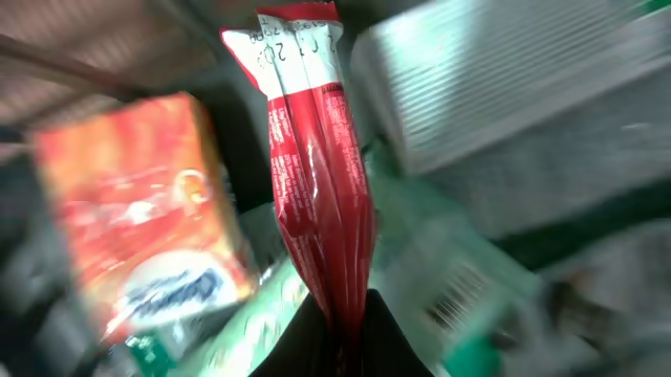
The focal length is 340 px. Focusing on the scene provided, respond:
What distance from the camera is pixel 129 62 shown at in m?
0.120

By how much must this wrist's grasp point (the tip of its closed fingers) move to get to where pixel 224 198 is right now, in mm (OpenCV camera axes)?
(-39, -30, 24)

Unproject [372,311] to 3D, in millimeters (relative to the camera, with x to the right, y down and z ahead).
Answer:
(8, 28, 78)

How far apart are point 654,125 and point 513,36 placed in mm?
69

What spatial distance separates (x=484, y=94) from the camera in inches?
4.61

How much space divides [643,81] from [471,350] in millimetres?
124

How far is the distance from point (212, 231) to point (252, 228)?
1.09 inches

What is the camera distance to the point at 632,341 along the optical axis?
14.8 centimetres

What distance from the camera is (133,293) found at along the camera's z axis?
109 millimetres

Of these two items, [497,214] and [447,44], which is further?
[497,214]

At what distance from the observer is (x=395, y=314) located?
124 millimetres

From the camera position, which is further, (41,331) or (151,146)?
(41,331)

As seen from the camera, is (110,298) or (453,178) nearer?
(110,298)

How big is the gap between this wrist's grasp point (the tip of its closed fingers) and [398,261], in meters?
0.039

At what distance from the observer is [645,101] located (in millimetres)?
126

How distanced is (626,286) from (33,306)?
25.6 centimetres

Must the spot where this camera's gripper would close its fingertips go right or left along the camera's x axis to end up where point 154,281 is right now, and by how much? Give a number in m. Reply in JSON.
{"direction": "left", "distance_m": 0.059}

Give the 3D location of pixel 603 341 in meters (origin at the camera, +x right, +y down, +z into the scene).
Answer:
(0.116, 0.067, 0.148)

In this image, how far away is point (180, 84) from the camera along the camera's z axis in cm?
13.0

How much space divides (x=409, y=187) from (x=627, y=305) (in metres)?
0.110

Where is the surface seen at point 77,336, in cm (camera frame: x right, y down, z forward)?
(-11.6, 6.6, 15.0)

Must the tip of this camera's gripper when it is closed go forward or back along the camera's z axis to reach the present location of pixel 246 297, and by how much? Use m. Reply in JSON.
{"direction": "forward", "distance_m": 0.025}

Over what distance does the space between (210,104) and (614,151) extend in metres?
0.158

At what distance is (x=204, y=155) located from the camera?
11.5 centimetres

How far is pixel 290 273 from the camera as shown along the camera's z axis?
126 millimetres
